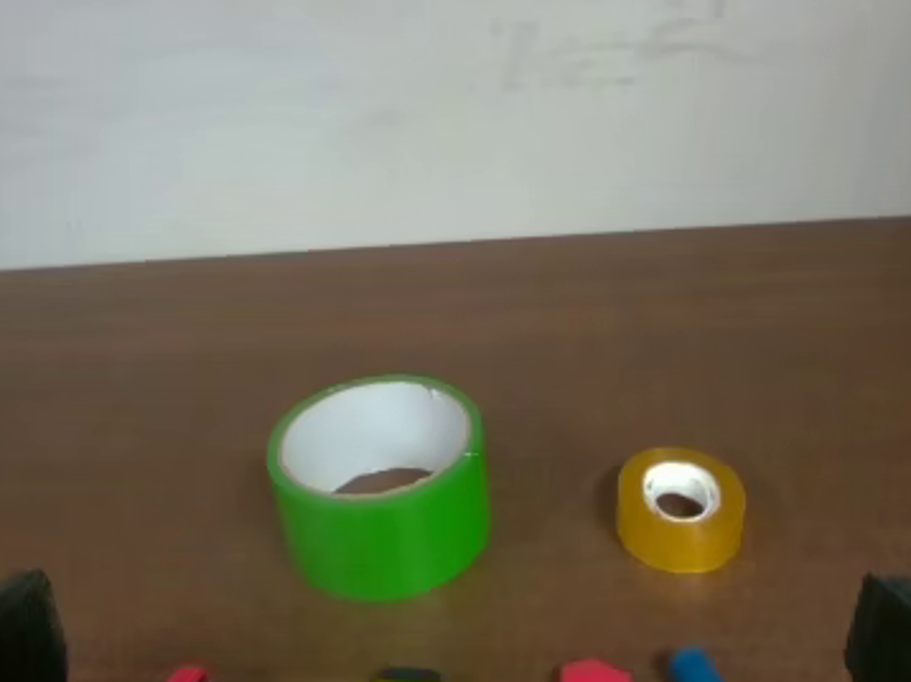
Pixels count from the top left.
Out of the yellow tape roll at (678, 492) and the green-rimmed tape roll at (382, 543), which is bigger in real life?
The green-rimmed tape roll

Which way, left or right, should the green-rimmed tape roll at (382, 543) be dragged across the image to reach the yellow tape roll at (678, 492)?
Right

